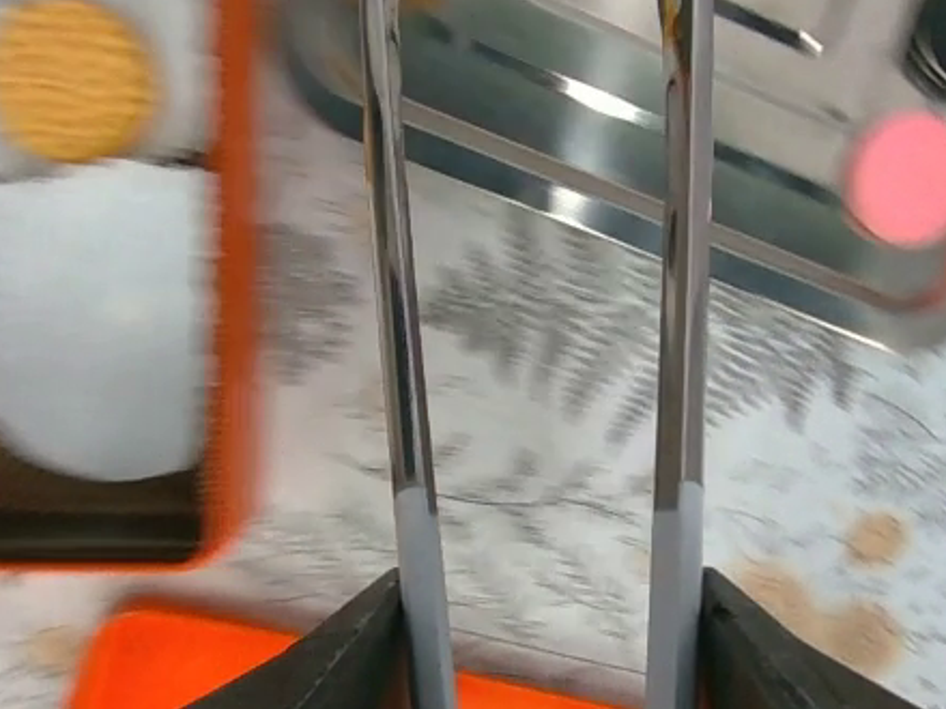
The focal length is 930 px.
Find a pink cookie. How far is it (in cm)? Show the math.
Pixel: (912, 177)
Edges: (897, 246), (927, 109)
Size in pixels = sqrt((927 - 897)^2 + (246 - 109)^2) = 140 px
Actual size ≈ 4.7 cm
Distance from the camera = focal length * actual size / size in pixels = 930 * 4.7 / 140 = 31.2 cm
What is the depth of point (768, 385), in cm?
32.7
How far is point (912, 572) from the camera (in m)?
0.344
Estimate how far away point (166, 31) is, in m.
0.275
